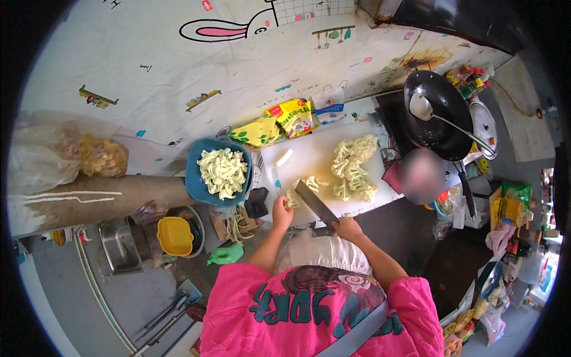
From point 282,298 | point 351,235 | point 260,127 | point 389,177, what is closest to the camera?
point 282,298

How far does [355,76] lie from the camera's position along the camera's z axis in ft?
1.533

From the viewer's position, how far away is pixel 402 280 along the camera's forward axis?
0.306 metres

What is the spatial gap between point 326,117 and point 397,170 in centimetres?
34.9

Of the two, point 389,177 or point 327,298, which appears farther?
point 389,177

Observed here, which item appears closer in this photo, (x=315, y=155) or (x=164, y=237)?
(x=315, y=155)

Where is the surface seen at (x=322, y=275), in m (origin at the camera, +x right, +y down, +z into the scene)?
(0.059, 0.152, 0.293)

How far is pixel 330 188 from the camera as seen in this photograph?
657 millimetres

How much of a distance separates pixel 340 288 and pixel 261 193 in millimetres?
501

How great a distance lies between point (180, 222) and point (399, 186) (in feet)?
3.536

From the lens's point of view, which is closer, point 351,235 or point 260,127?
point 351,235

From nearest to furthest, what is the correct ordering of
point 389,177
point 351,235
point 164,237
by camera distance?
point 351,235
point 389,177
point 164,237

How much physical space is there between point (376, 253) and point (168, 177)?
0.631m

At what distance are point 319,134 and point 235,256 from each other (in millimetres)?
1004

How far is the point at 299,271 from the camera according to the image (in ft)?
1.051

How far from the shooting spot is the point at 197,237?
3.337 ft

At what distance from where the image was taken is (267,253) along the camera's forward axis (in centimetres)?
45.9

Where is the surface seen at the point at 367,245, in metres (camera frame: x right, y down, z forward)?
(0.211, 0.152, 0.441)

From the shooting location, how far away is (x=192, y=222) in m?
1.069

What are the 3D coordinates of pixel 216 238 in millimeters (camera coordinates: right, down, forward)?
(-514, 356, 1205)

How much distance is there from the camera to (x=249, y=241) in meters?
1.283

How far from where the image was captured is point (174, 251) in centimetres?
88.3

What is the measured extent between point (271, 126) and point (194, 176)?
30.6cm
